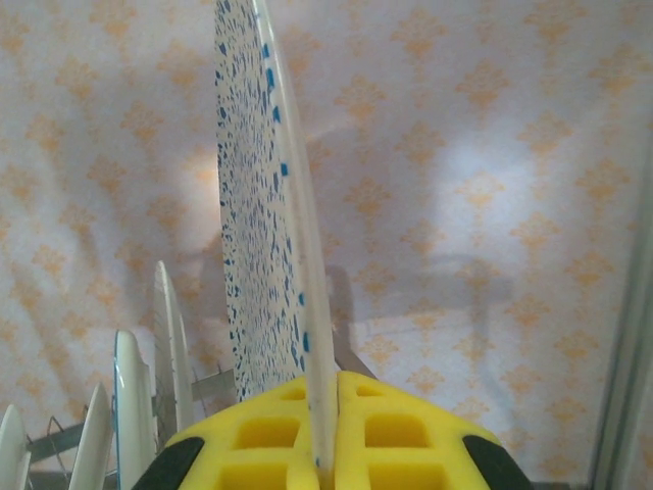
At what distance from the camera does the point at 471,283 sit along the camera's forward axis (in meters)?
0.555

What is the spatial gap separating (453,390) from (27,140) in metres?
0.725

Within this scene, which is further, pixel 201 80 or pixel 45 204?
pixel 45 204

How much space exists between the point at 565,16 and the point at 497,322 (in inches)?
15.24

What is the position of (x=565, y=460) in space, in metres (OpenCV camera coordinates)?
(0.393, 0.366, 0.659)

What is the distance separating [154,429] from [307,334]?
0.285 metres

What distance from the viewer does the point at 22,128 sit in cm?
53.7

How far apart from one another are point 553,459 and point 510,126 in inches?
22.12

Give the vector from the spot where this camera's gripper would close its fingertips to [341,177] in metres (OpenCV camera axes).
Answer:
(0.013, -0.119, 0.424)

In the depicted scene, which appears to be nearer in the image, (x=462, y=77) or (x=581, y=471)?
(x=462, y=77)

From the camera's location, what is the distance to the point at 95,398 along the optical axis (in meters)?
0.311

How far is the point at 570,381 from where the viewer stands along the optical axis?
598 mm

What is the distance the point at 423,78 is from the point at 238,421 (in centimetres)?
46.7

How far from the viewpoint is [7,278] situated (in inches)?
25.11

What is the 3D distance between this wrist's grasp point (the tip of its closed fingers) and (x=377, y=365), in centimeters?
56.3

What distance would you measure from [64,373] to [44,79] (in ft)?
1.635

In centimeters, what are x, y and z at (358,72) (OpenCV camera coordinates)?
(3.3, -19.8, 46.6)

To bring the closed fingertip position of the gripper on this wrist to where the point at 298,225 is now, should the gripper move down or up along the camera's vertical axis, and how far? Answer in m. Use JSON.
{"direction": "up", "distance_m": 0.038}

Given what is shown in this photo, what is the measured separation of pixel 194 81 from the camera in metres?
0.491

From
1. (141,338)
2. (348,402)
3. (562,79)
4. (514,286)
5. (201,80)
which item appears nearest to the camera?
(348,402)

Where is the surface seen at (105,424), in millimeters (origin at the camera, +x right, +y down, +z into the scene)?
(-170, 138, 298)

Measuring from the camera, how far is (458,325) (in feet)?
1.914

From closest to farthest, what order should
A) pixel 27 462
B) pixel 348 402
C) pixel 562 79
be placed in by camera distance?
pixel 348 402
pixel 27 462
pixel 562 79

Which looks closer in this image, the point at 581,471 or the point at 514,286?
the point at 514,286

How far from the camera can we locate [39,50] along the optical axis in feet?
1.627

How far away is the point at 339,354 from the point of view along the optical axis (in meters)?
0.418

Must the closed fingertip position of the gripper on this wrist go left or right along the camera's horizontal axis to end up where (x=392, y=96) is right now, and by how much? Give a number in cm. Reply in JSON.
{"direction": "right", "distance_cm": 7.3}
